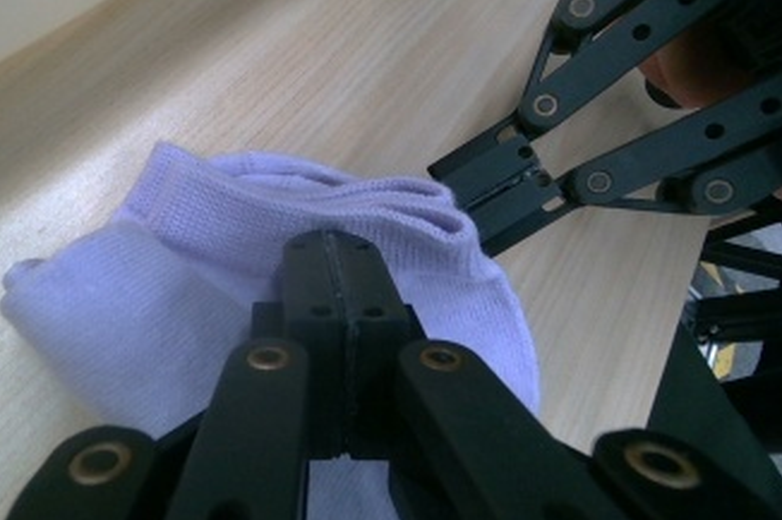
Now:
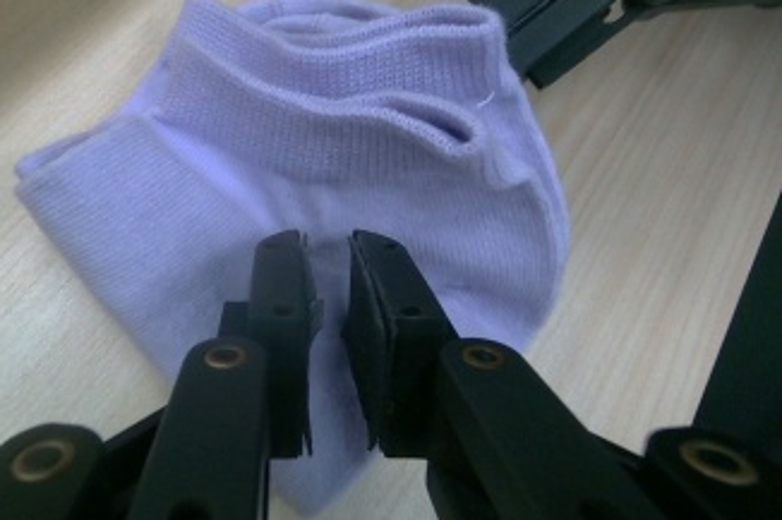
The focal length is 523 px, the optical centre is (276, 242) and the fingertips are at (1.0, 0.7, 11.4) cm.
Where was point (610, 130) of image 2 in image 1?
[539, 279]
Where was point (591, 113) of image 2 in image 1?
[522, 266]
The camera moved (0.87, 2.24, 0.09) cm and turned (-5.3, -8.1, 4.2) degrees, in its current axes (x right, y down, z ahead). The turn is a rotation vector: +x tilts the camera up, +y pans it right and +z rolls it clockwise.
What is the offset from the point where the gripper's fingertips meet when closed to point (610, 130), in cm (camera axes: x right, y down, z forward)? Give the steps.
Match in image 1: (539, 279)
Lens distortion: small
Corrected for the turn = (539, 279) rotated by (5.3, 8.1, -4.2) degrees = (640, 208)
Shift in y = 208 - 130 = 78 px
Pixels from centre = 208 - 242 = -34 px
Depth = (focal length * move down - pixels from centre * move ahead) / shift = (523 * 2.24 - (-34) * 0.09) / 78 = (1171.52 - (-3.06)) / 78 = 1174.58 / 78 = 15.1 cm
Right of the camera ~ 9.8 cm
Down from the camera ~ -3.3 cm
Offset = (right, down, depth) - fingertips = (9.8, -3.3, 15.1) - (1.0, 0.7, 11.4) = (8.8, -4.0, 3.7) cm
Would closing now pinch that exact spot? no
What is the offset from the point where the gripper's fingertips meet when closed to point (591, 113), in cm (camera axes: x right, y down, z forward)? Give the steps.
Match in image 1: (522, 266)
Lens distortion: small
Corrected for the turn = (522, 266) rotated by (5.3, 8.1, -4.2) degrees = (619, 195)
Shift in y = 195 - 113 = 82 px
Pixels from centre = 195 - 242 = -47 px
Depth = (focal length * move down - pixels from centre * move ahead) / shift = (523 * 2.24 - (-47) * 0.09) / 82 = (1171.52 - (-4.23)) / 82 = 1175.75 / 82 = 14.3 cm
Right of the camera = (x - centre x) * depth / focal length = (591 - 276) * 14.3 / 523 = 8.6 cm
Down from the camera = (y - centre y) * depth / focal length = (113 - 242) * 14.3 / 523 = -3.5 cm
Offset = (right, down, depth) - fingertips = (8.6, -3.5, 14.3) - (1.0, 0.7, 11.4) = (7.6, -4.2, 2.9) cm
Would closing now pinch that exact spot? no
